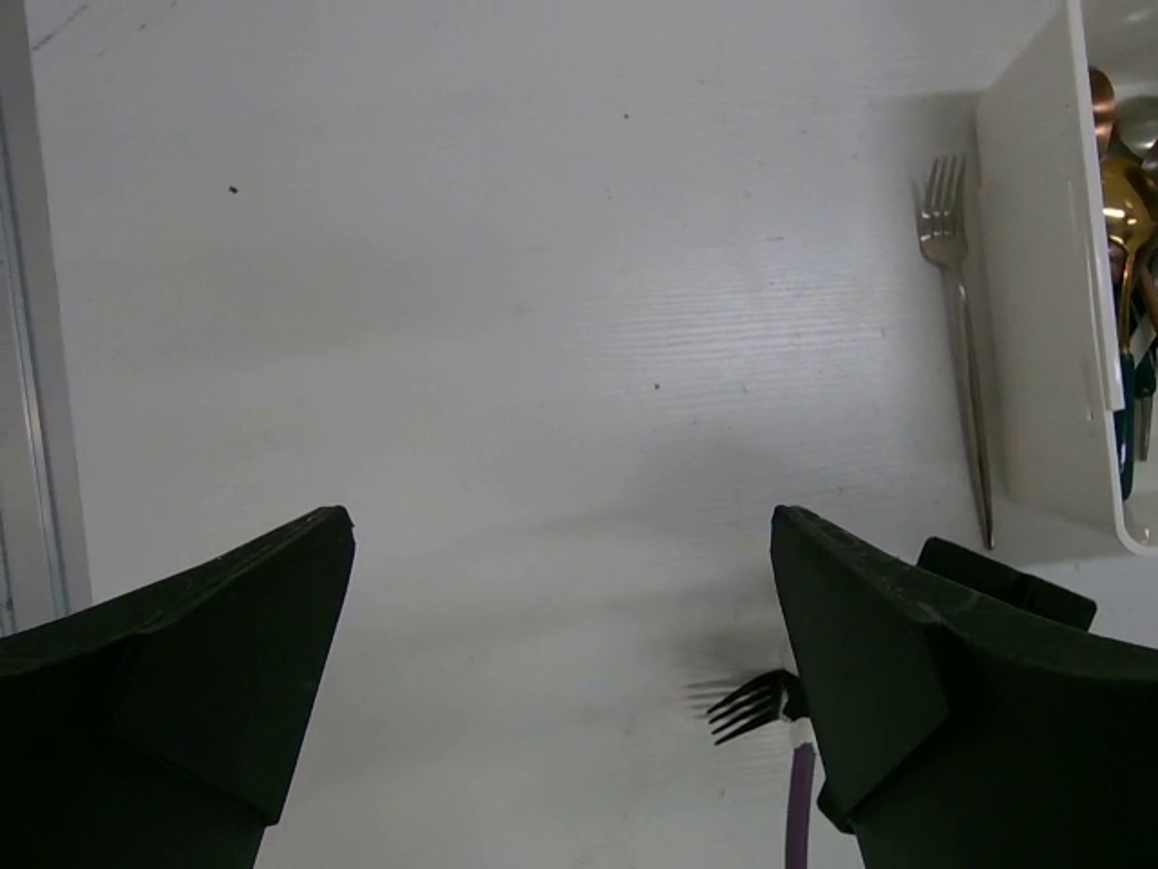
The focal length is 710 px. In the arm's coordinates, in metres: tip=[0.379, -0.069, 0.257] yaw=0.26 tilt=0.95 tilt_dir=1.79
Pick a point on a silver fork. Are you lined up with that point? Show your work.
Silver fork: pixel (943, 209)
Going straight down, the gripper lands at: (549, 501)
Offset right in the image ≈ 0.229 m
Offset up in the image ≈ 0.169 m
Image right, in the arm's axes = (cos(yaw), sin(yaw)) = (cos(0.26), sin(0.26)) = (0.966, 0.257)
Image up, in the arm's axes = (-sin(yaw), cos(yaw)) = (-0.257, 0.966)
Move = offset right × image right + offset up × image up = 0.229 × (0.966, 0.257) + 0.169 × (-0.257, 0.966) = (0.178, 0.222) m
New position = tip + move = (0.379, -0.069) + (0.178, 0.222) = (0.557, 0.153) m
Distance to move = √(0.178² + 0.222²) = 0.285 m
Lined up (within 0.02 m)? 0.285 ≥ 0.02, so no
